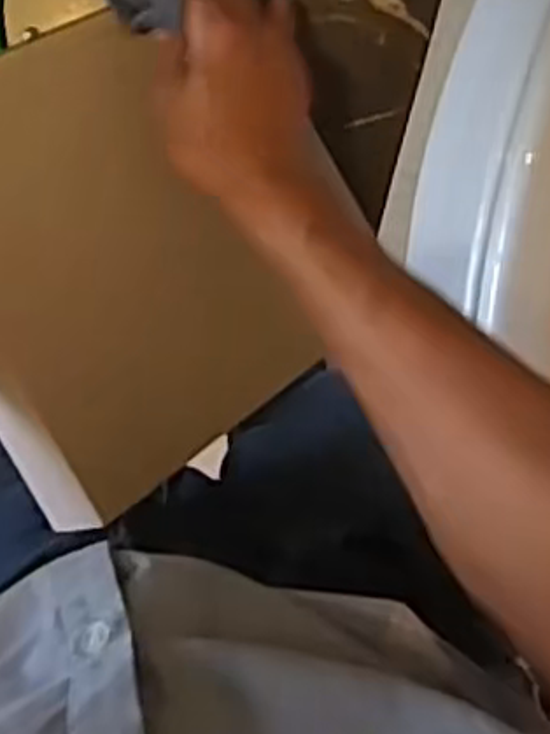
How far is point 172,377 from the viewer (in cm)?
55.4

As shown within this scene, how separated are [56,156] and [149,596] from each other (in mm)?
223

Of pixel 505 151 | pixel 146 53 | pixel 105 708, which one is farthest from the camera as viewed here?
pixel 505 151

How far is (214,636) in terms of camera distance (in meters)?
0.409

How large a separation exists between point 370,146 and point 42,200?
239 mm

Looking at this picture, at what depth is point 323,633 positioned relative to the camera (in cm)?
42.2

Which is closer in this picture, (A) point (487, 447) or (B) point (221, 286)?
(A) point (487, 447)

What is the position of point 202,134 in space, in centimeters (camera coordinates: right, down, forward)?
(-3.4, -11.0, 52.6)

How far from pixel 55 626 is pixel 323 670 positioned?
100 millimetres

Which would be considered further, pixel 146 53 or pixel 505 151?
pixel 505 151

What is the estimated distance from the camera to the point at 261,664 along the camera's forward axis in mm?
391

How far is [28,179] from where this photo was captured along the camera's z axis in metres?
0.528

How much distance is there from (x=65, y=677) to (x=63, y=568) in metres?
0.060

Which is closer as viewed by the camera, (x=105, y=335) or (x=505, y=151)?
(x=105, y=335)

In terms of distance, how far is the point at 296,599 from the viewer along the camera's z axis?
0.434 m

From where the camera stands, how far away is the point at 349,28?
26.46 inches

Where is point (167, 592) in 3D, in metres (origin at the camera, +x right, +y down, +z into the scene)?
(-0.040, 0.081, 0.421)

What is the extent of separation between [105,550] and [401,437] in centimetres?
12.8

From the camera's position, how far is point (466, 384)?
458mm

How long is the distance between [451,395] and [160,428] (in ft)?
0.518

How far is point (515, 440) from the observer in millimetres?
441

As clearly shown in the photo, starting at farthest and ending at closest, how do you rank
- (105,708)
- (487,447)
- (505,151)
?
(505,151) > (487,447) > (105,708)

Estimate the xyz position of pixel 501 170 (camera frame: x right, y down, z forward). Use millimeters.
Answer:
(181, -157, 900)
